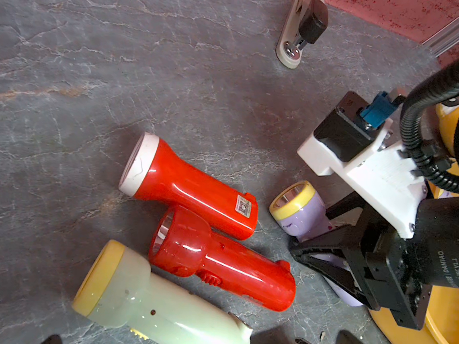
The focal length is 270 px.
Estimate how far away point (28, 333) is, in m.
0.17
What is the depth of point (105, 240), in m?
0.21
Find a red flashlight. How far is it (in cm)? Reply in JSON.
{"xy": [190, 250], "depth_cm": 18.7}
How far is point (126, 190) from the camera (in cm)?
19.7
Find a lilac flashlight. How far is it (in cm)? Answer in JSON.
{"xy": [297, 209], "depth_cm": 24.3}
